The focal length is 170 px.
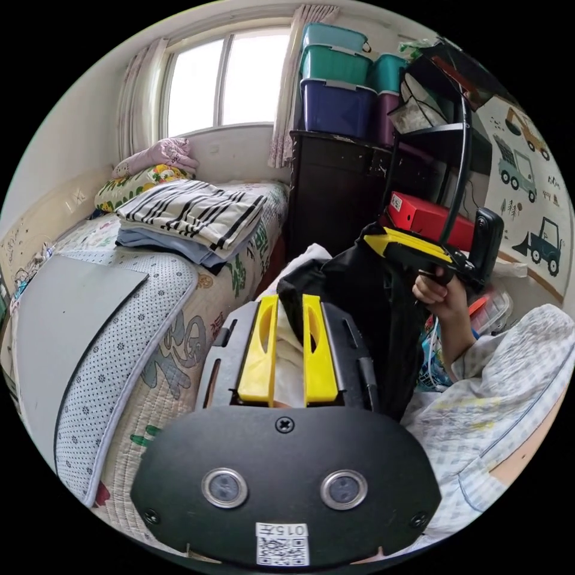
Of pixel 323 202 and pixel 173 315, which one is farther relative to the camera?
pixel 323 202

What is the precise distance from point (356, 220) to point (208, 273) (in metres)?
1.245

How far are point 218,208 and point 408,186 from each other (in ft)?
4.052

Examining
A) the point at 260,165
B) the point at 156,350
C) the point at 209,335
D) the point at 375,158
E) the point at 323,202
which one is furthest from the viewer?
the point at 260,165

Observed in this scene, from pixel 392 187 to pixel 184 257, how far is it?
1330 mm

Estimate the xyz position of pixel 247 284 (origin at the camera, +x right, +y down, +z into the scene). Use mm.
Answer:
(-220, -44, 869)

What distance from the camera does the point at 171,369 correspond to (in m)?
0.428

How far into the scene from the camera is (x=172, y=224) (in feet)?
1.877

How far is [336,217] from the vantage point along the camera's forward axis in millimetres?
1333

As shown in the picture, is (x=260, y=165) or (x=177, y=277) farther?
(x=260, y=165)

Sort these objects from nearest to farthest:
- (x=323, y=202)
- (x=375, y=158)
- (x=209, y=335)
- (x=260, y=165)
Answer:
1. (x=209, y=335)
2. (x=375, y=158)
3. (x=323, y=202)
4. (x=260, y=165)

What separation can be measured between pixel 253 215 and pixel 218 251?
0.942 feet

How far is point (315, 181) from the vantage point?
3.866ft

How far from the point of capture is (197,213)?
646 mm

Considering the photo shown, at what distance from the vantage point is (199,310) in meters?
0.575

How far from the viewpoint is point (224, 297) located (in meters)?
0.700

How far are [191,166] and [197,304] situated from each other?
249.7 cm

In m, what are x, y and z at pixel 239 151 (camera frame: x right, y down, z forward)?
(-0.670, -1.905, 1.738)

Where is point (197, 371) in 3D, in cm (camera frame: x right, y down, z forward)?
(-33.3, 28.4, 52.6)

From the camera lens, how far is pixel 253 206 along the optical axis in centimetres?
78.9

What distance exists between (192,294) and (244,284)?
1.057 ft

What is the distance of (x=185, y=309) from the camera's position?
51.7 centimetres
